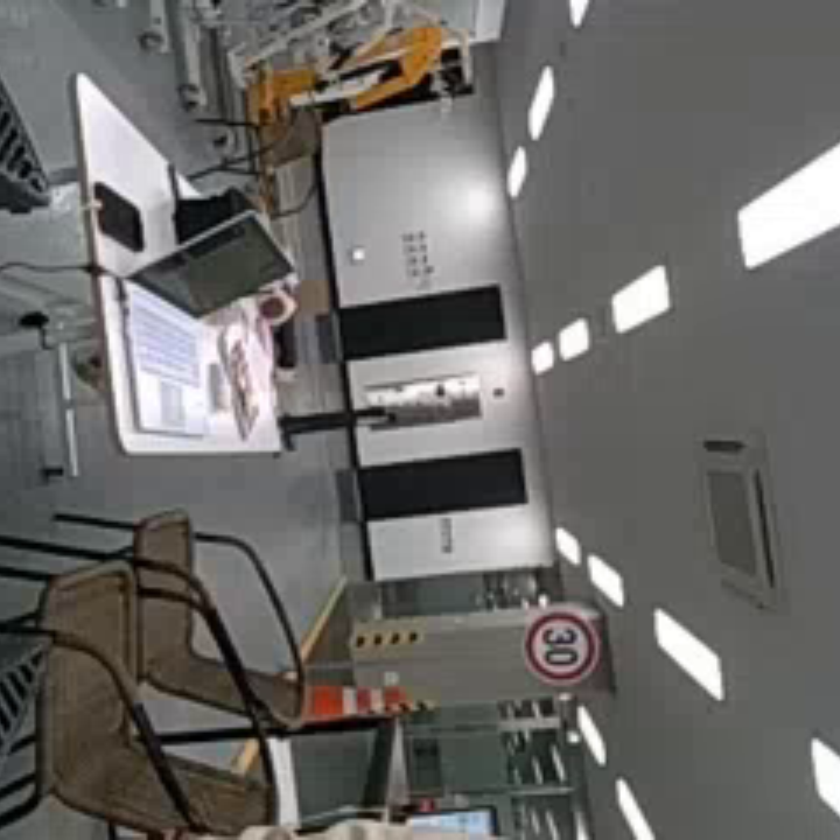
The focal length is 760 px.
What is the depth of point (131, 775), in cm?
151.5
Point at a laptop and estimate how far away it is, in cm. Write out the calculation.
Position in the image: (229, 260)
Edges: (163, 295), (276, 239)
Size in the image = sqrt((276 - 163)^2 + (295 - 239)^2) = 126 px
Physical size: about 21.9 cm
Depth = focal length * physical size / size in the image = 760 * 21.9 / 126 = 132.1 cm
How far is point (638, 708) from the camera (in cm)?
662.0
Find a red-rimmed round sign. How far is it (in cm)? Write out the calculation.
Position in the image: (565, 645)
Edges: (526, 647), (600, 647)
Size in the image = 600 - 526 = 74 px
Physical size: about 44.3 cm
Depth = focal length * physical size / size in the image = 760 * 44.3 / 74 = 455.0 cm
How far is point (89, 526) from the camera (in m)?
2.522
